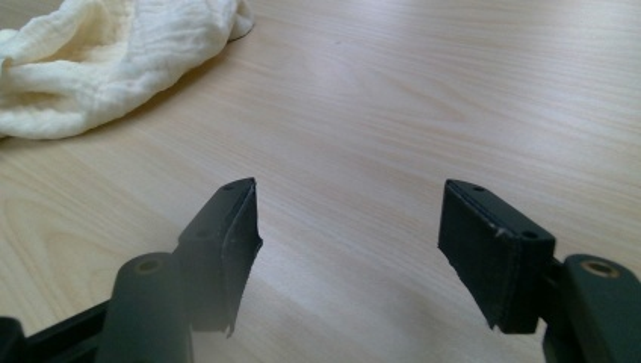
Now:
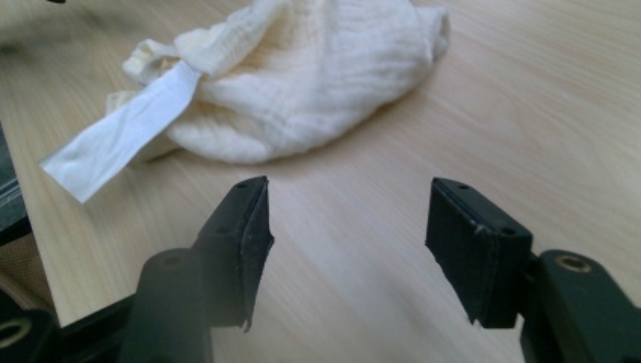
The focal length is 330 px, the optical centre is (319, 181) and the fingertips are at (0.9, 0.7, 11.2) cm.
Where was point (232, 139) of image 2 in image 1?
[51, 117]
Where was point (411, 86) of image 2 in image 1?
[215, 53]
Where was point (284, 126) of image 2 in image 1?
[96, 92]
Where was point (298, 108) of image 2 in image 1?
[111, 79]
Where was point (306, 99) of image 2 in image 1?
[116, 70]
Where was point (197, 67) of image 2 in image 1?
out of view
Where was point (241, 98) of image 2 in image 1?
[49, 74]
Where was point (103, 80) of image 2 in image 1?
out of view
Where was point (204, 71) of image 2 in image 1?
[7, 56]
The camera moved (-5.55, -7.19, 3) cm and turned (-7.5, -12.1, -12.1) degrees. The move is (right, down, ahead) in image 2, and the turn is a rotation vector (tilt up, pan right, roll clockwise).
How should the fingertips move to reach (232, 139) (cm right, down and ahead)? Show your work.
Match in image 1: (51, 117)
Lens distortion: small
With the camera's turn undone = (51, 117) rotated by (7.5, 12.1, 12.1) degrees = (163, 38)
Parallax in y = 38 - 139 = -101 px
Pixels from centre = 38 - 181 = -143 px
Depth = (focal length · move down - pixels from centre · move ahead) / parallax = (330 · (-7.19) - (-143) · 3) / (-101) = (-2372.7 - (-429)) / (-101) = -1943.7 / (-101) = 19.2 cm
Right of the camera = (x - centre x) · depth / focal length = (232 - 319) · 19.2 / 330 = -5.1 cm
Down from the camera = (y - centre y) · depth / focal length = (139 - 181) · 19.2 / 330 = -2.4 cm
Offset = (right, down, depth) - fingertips = (-5.1, -2.4, 19.2) - (0.9, 0.7, 11.2) = (-6.0, -3.1, 8.0) cm
Would closing now pinch that exact spot? no
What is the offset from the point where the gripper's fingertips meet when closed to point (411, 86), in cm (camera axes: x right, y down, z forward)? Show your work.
Match in image 1: (215, 53)
Lens distortion: small
With the camera's turn undone = (215, 53) rotated by (7.5, 12.1, 12.1) degrees = (317, -6)
Parallax in x = 317 - 411 = -94 px
Pixels from centre = 317 - 319 = -2 px
Depth = (focal length · move right - pixels from centre · move ahead) / parallax = (330 · (-5.55) - (-2) · 3) / (-94) = (-1831.5 - (-6)) / (-94) = -1825.5 / (-94) = 19.4 cm
Right of the camera = (x - centre x) · depth / focal length = (411 - 319) · 19.4 / 330 = 5.4 cm
Down from the camera = (y - centre y) · depth / focal length = (86 - 181) · 19.4 / 330 = -5.6 cm
Offset = (right, down, depth) - fingertips = (5.4, -5.6, 19.4) - (0.9, 0.7, 11.2) = (4.5, -6.3, 8.2) cm
Would closing now pinch that exact spot? no
